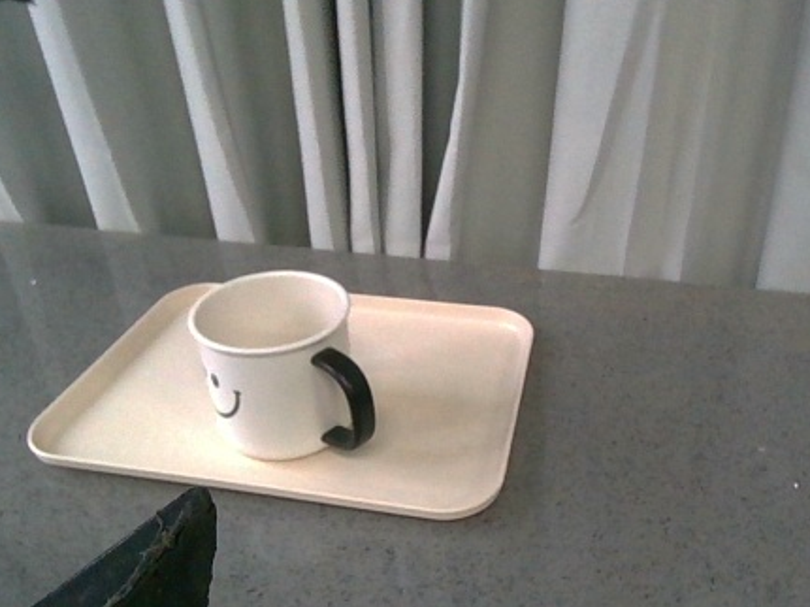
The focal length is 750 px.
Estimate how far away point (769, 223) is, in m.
0.619
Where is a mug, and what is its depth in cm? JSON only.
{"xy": [270, 330], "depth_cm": 49.7}
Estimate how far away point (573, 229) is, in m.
0.647
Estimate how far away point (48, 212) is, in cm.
81.1
